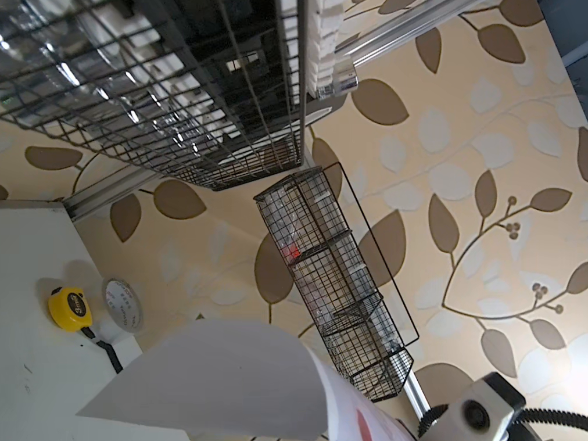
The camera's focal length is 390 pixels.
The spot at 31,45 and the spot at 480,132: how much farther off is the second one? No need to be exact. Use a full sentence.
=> Depth-wise, the spot at 480,132 exceeds the spot at 31,45 by 63 cm.
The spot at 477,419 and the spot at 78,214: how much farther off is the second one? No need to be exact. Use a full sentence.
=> Depth-wise, the spot at 78,214 exceeds the spot at 477,419 by 48 cm.
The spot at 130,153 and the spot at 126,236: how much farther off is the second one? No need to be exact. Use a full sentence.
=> Depth-wise, the spot at 126,236 exceeds the spot at 130,153 by 58 cm.
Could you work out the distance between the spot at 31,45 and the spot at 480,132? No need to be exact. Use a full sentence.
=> The spot at 31,45 and the spot at 480,132 are 77 cm apart.
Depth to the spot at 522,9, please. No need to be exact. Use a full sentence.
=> The spot at 522,9 appears at a camera distance of 73 cm.
